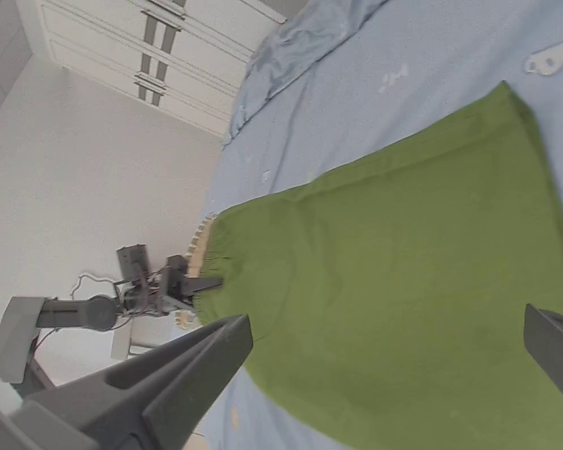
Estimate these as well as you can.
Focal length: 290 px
1. Compare the depth of point (296, 432) and point (510, 159); which is closer to the camera?
Looks like point (510, 159).
2. What's the range from the camera to point (489, 40)? A rough figure will do.
Depth: 0.20m.
3. Say whether point (412, 329) is located less than 0.083m from the camera that shot this. Answer yes or no.
no
